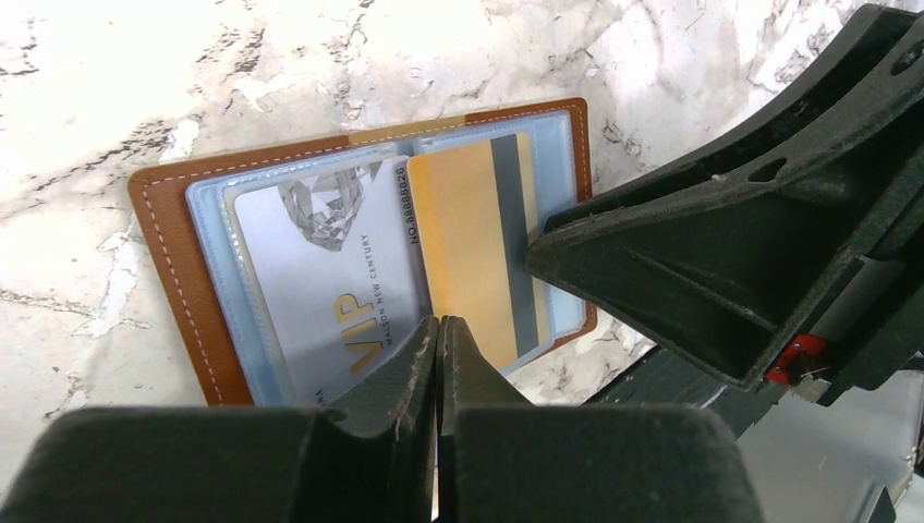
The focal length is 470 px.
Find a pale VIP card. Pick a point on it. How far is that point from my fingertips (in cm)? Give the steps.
Where the fingertips would meet: pixel (443, 327), depth ≈ 14.9 cm
Pale VIP card: pixel (328, 226), depth ≈ 14.3 cm
Forward = object depth - fingertip depth = 14.3 - 14.9 = -0.6 cm
Right of the fingertips ≈ -3.5 cm
Down from the fingertips ≈ -3.1 cm
Distance = √(forward² + right² + down²) = √((-0.6)² + (-3.5)² + (-3.1)²) = 4.7 cm
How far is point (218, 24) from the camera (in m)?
0.120
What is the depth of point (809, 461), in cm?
44.3
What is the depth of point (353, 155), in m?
0.143
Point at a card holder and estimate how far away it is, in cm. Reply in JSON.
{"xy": [187, 218], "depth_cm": 12.3}
